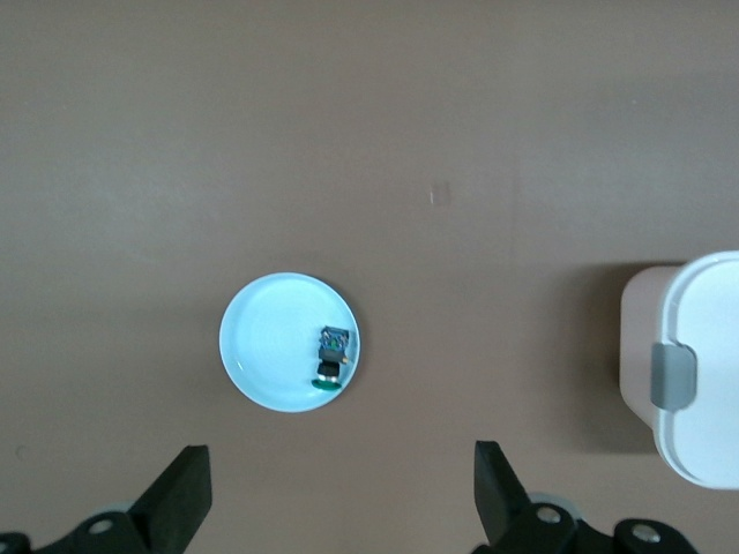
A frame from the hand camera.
Is the breadth of the light blue plate smaller than 0.4 metres?
Answer:
Yep.
From this vantage point, how far off is the light blue plate (m)?
Answer:
Around 0.594 metres.
